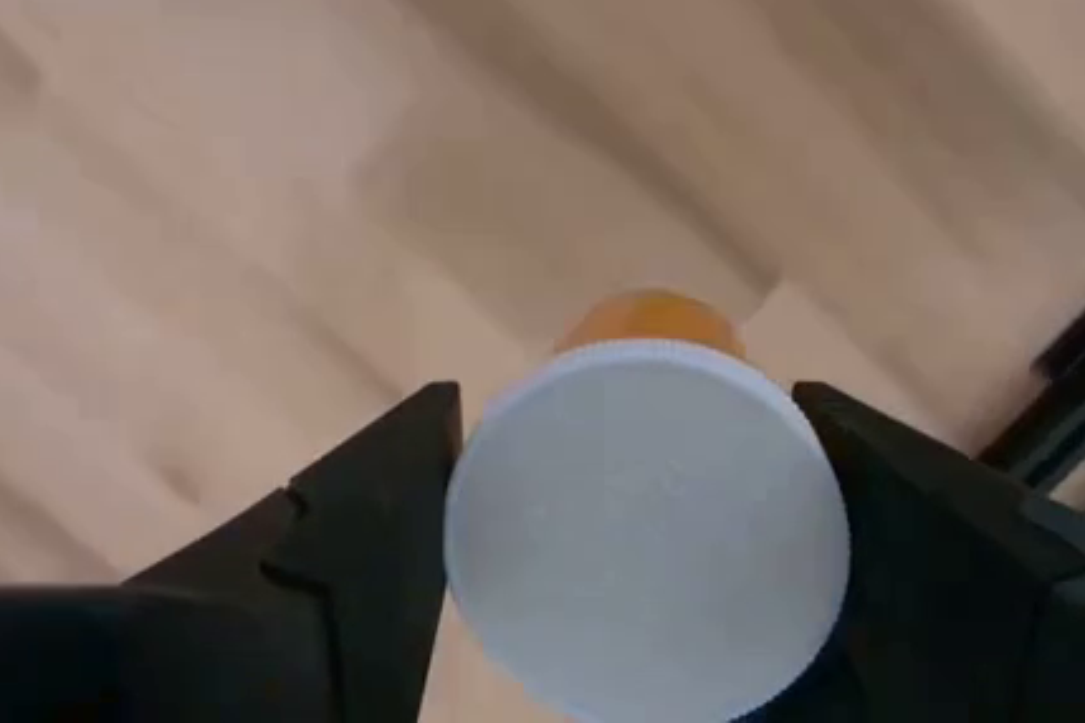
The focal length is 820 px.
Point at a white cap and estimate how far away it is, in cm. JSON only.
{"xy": [651, 534], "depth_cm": 8.9}
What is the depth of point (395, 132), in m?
0.31
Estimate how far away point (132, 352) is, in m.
0.32
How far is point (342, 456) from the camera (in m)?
0.08
